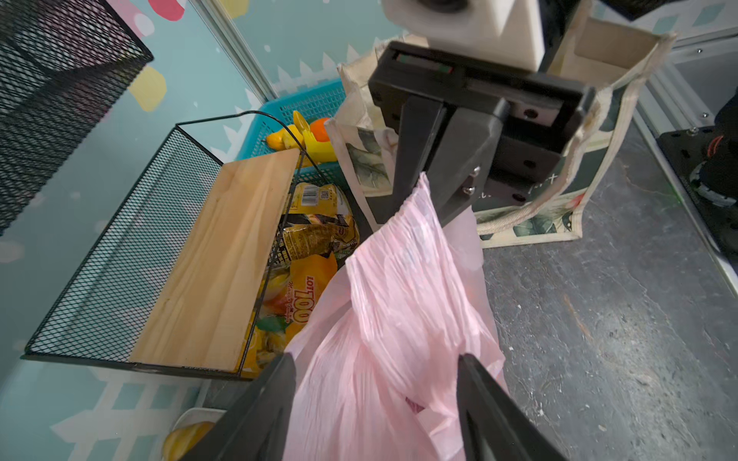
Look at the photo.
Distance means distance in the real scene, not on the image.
**Question:** Pixel 370,152 to pixel 250,181, how far?
**Answer:** approx 21.9 centimeters

**Question:** Tell which is farther away: pixel 168,101 or pixel 148,355.
**Answer:** It would be pixel 168,101.

**Question:** In this picture, how far from the camera is pixel 370,152?
**Answer:** Around 27.4 centimeters.

**Question:** distance from camera to pixel 272,330?
**Answer:** Estimated at 34.9 centimeters.

**Question:** whether pixel 250,181 is farther from the viewer than pixel 180,310
(yes/no)
**Answer:** yes

**Question:** How far back from the lens is pixel 101,377?
**Answer:** Its depth is about 34.0 centimeters.

